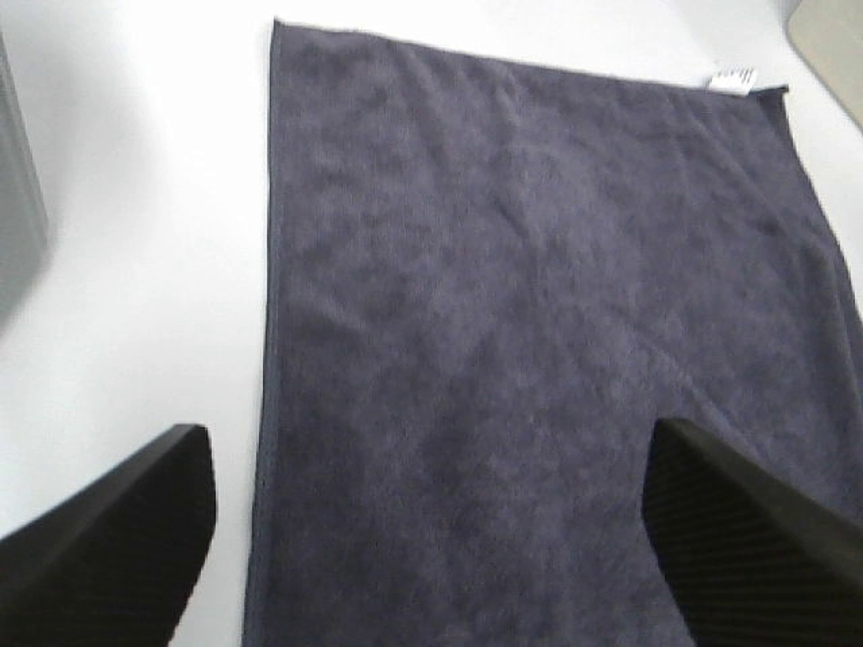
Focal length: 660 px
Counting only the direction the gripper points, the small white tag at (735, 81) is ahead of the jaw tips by 0.381 m.
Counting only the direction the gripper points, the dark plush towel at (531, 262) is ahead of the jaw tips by 0.222 m.
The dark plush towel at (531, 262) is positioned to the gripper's right.
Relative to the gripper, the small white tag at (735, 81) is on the right.
